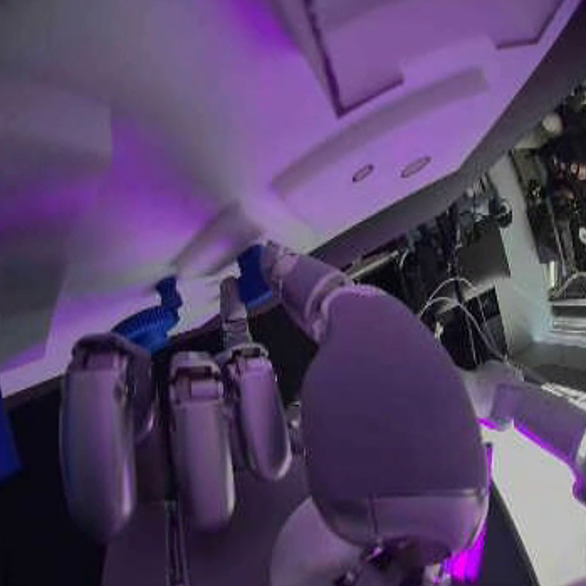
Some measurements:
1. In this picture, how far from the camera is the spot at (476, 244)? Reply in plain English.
Maybe 1.044 m.
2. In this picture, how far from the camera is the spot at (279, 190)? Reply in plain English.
Maybe 0.103 m.
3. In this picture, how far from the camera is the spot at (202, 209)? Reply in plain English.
Maybe 0.093 m.
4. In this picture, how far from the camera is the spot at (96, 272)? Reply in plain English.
Maybe 0.079 m.
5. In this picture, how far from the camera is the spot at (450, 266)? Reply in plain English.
Maybe 0.592 m.
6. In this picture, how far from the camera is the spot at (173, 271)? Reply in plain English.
Maybe 0.127 m.
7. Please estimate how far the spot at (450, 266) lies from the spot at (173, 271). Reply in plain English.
Around 0.724 m.
